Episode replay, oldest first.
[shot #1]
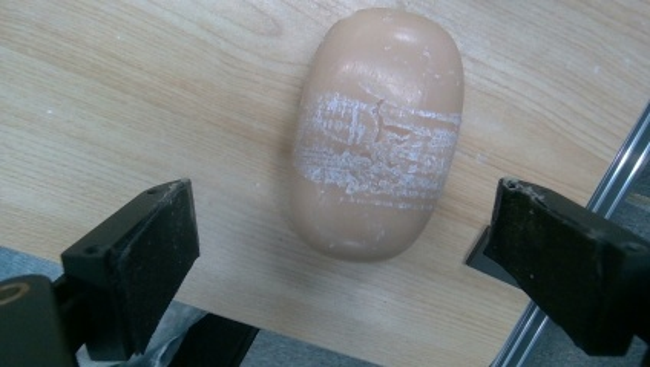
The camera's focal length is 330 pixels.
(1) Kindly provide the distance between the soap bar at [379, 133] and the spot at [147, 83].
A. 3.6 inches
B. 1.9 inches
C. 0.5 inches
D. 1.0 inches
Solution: A. 3.6 inches
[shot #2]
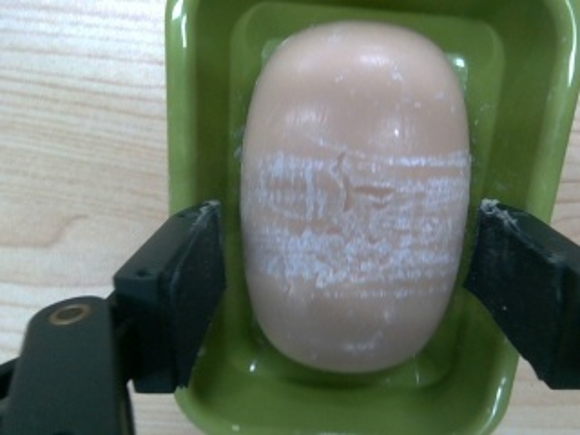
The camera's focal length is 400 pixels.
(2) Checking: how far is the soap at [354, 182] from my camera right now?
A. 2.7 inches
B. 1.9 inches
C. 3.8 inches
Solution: A. 2.7 inches
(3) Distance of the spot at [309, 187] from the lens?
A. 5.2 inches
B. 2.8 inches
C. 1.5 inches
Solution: B. 2.8 inches
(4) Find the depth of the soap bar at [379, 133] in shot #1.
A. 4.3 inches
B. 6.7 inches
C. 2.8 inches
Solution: A. 4.3 inches
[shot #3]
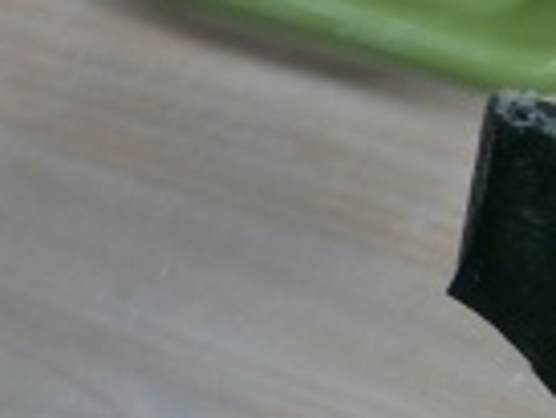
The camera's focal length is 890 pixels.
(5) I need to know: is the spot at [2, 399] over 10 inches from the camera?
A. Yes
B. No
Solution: B. No
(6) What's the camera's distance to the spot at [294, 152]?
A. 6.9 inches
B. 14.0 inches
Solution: A. 6.9 inches
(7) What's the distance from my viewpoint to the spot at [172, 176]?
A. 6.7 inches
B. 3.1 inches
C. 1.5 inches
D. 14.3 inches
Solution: A. 6.7 inches
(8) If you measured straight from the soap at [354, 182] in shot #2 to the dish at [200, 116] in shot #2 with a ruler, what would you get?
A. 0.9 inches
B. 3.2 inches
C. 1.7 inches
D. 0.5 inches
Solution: C. 1.7 inches
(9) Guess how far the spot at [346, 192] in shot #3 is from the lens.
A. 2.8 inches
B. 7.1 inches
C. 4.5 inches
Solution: B. 7.1 inches
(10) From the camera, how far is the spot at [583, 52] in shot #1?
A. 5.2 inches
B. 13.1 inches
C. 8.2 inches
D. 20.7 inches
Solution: A. 5.2 inches
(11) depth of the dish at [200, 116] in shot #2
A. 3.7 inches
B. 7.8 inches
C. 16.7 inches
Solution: A. 3.7 inches
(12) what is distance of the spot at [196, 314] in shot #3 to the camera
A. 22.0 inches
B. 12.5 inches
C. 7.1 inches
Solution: C. 7.1 inches
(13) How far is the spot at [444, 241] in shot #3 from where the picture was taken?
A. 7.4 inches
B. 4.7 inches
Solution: A. 7.4 inches
